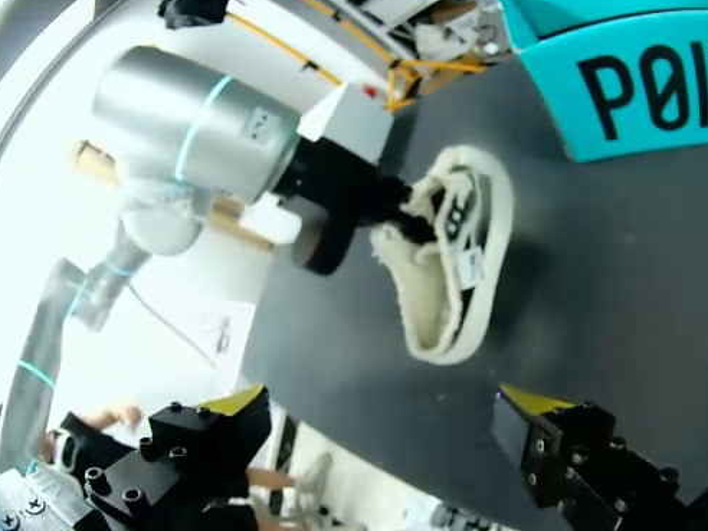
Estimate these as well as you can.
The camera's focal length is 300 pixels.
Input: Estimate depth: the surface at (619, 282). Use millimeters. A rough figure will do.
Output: 190 millimetres.
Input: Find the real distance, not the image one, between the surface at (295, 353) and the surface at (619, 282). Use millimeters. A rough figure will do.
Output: 540 millimetres.
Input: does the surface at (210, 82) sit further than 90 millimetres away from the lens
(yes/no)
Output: Yes.
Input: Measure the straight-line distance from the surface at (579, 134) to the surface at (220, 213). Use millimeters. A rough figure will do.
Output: 1506 millimetres.
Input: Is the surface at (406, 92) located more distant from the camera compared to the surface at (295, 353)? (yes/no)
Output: Yes.
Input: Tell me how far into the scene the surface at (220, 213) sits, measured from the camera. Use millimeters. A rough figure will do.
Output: 1430 millimetres.
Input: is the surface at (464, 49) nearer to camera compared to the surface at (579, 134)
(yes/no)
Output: No.
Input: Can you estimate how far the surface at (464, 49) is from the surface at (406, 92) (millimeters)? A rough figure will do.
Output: 629 millimetres.
